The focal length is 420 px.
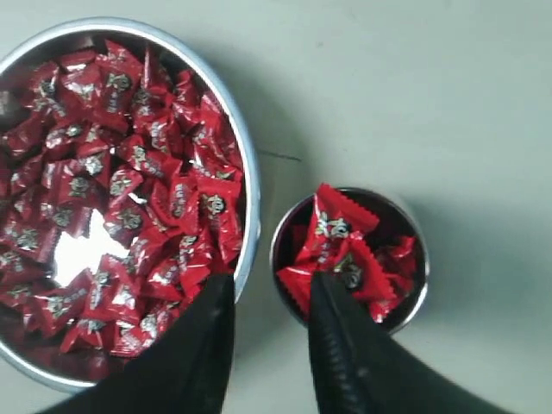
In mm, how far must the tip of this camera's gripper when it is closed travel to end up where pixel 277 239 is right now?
68

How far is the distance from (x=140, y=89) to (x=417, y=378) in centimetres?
25.9

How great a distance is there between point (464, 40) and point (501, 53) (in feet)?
0.068

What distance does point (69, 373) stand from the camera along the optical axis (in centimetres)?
26.8

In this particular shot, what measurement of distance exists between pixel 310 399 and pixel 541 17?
0.252 metres

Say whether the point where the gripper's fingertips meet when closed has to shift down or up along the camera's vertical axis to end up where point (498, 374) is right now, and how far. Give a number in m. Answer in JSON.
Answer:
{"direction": "down", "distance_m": 0.067}

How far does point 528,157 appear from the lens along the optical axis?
229 millimetres

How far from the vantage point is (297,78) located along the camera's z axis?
267 millimetres

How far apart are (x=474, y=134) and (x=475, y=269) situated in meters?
0.074

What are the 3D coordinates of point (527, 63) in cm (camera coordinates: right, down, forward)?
(13.6, -6.8, 23.1)

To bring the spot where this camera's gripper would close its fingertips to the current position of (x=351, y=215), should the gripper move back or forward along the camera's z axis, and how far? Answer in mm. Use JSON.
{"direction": "forward", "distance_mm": 52}

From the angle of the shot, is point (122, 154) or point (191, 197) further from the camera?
point (122, 154)

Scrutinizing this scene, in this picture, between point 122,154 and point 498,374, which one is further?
point 122,154

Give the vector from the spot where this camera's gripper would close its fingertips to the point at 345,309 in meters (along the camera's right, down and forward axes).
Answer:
(0.016, -0.005, -0.027)

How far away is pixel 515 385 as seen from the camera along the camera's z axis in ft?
0.741

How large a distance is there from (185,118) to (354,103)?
0.105 meters

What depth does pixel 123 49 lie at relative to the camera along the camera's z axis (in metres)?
0.275

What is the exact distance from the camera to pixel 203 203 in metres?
0.261

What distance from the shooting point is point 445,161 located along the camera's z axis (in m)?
0.240

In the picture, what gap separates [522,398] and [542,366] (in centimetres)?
2.0

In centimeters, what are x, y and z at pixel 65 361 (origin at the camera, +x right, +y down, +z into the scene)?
(-13.4, 11.2, 27.6)

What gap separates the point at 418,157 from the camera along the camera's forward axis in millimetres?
244

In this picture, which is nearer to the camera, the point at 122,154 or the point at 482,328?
the point at 482,328

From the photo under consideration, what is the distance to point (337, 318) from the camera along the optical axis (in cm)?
8.9

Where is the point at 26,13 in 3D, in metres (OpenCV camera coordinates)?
(-0.191, -0.135, 0.330)
